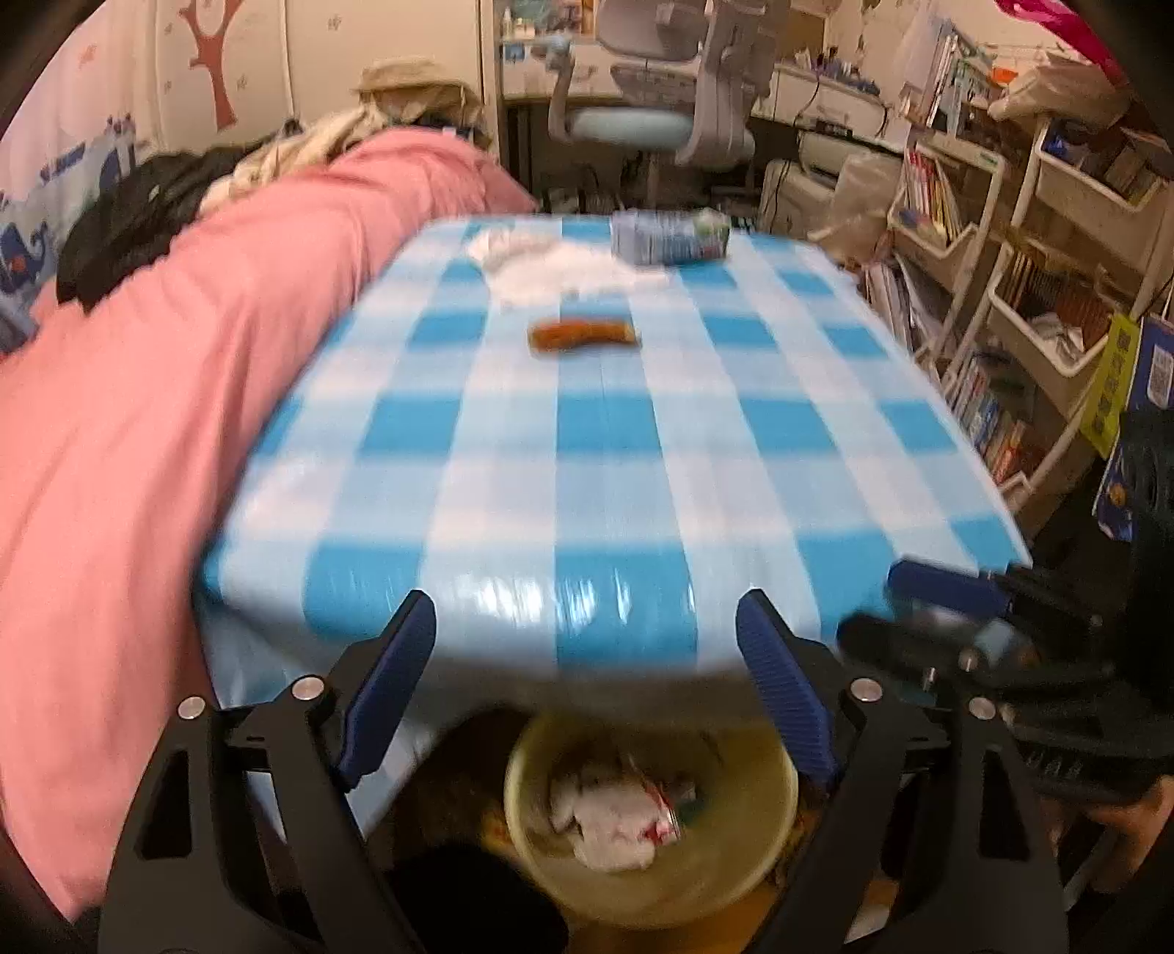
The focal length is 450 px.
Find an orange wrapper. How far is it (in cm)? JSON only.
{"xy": [584, 336], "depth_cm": 29.8}
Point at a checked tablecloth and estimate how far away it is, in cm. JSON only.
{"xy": [602, 514], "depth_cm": 20.8}
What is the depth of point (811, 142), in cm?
95.5
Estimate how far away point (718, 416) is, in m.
0.259
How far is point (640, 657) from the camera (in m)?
0.168
